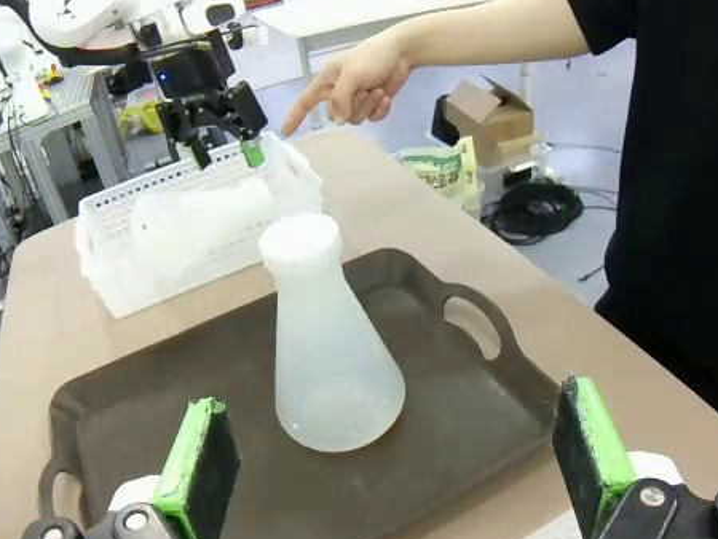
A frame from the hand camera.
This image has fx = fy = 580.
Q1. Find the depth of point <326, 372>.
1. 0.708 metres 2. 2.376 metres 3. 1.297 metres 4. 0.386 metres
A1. 4.

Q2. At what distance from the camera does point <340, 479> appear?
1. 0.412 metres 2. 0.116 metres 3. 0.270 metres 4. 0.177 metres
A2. 1.

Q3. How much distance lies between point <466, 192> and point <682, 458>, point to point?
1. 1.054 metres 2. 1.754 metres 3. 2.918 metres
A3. 2.

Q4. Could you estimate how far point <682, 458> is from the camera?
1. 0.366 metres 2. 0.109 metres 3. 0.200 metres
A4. 1.

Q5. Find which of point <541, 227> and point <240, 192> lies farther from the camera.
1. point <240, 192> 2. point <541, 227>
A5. 2.

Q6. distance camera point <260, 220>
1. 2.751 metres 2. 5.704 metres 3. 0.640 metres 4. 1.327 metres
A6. 3.

